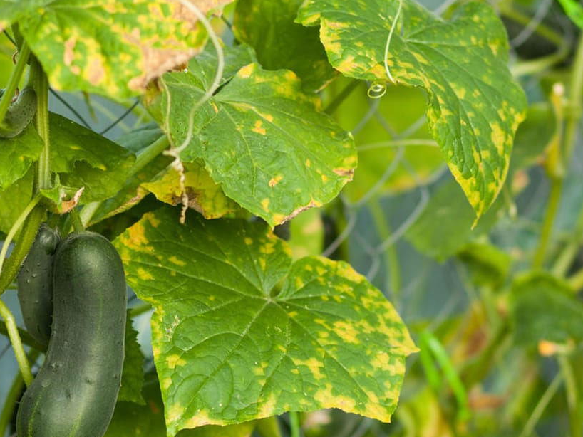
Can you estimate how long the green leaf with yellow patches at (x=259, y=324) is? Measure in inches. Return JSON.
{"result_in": 5.4}
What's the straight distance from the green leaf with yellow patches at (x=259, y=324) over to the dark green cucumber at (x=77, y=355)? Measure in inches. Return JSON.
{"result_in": 3.8}
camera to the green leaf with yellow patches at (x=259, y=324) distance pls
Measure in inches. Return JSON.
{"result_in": 24.1}
